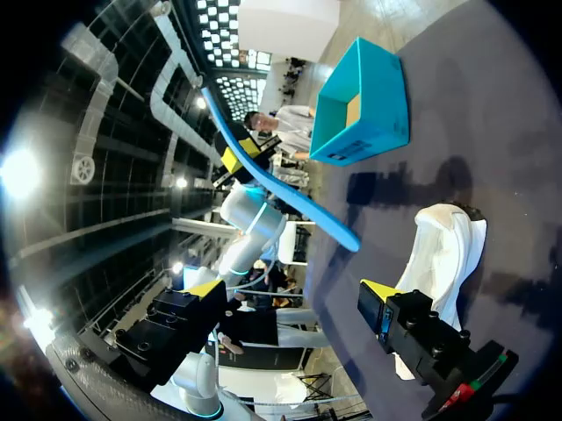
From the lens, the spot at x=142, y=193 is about three hundred ninety-four centimetres away.
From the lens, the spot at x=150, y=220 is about four hundred thirty-nine centimetres away.
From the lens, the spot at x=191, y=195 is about six hundred forty-three centimetres away.
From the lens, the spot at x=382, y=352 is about thirty centimetres away.
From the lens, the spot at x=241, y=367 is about two hundred twenty-two centimetres away.
